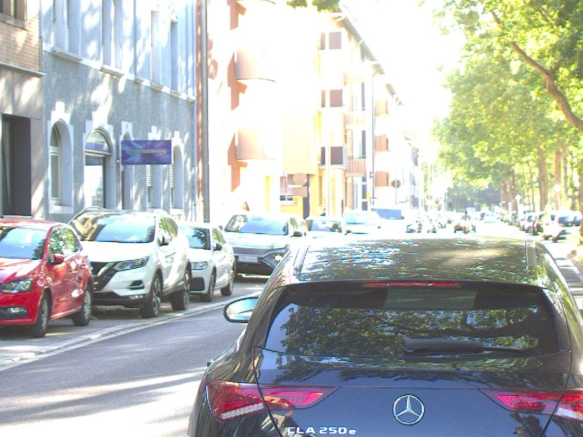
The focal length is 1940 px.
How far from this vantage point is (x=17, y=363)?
66.0 ft

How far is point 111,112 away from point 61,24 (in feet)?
16.1

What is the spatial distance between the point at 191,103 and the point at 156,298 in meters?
27.9

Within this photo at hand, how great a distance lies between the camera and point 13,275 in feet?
77.4

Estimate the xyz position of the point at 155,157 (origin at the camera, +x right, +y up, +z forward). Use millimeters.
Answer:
(-3361, 1491, 47905)

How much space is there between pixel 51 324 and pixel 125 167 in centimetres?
2377

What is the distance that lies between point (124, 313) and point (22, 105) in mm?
9233

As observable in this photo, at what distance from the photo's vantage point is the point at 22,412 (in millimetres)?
14888

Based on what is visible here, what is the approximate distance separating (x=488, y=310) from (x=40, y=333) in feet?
59.2

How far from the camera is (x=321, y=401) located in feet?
22.4

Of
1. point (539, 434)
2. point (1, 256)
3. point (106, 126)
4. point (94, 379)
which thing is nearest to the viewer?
point (539, 434)

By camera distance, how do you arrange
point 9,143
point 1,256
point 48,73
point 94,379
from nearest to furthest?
point 94,379
point 1,256
point 9,143
point 48,73

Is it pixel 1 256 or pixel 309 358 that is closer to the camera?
pixel 309 358

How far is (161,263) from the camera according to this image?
28428 mm

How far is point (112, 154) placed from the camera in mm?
47956

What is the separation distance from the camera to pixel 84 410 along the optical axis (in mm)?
15002

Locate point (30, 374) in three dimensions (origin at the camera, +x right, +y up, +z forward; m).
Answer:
(-2.56, -1.53, 18.91)

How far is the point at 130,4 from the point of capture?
157ft

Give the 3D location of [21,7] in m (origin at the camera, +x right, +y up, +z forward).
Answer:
(-5.31, 4.14, 37.98)

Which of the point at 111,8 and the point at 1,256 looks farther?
the point at 111,8

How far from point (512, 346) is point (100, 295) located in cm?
1986

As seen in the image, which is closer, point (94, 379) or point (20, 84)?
point (94, 379)

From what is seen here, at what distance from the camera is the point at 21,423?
14.1 metres
